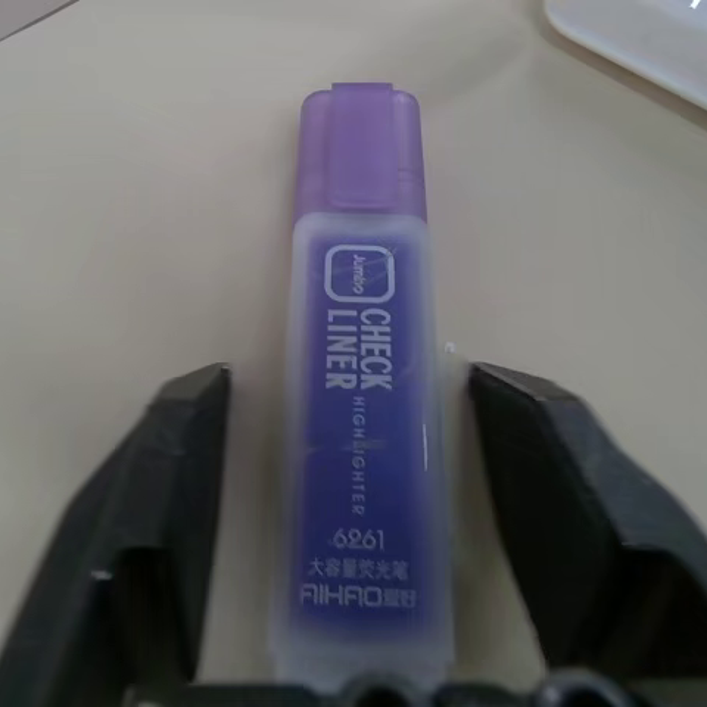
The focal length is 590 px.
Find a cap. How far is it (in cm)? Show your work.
Location: (364, 140)
Endpoints: (297, 150), (421, 151)
Size in the image = √((421 - 297)² + (151 - 150)²) = 124 px
True size ≈ 2.5 cm
Distance = focal length × true size / size in the image = 590 × 2.5 / 124 = 11.9 cm
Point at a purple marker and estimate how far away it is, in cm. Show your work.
Location: (367, 442)
Endpoints: (287, 387), (434, 385)
Size in the image = √((434 - 287)² + (387 - 385)²) = 147 px
True size ≈ 2.4 cm
Distance = focal length × true size / size in the image = 590 × 2.4 / 147 = 9.6 cm
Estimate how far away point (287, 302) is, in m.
0.117
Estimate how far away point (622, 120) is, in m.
0.140
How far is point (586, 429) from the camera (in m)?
0.075
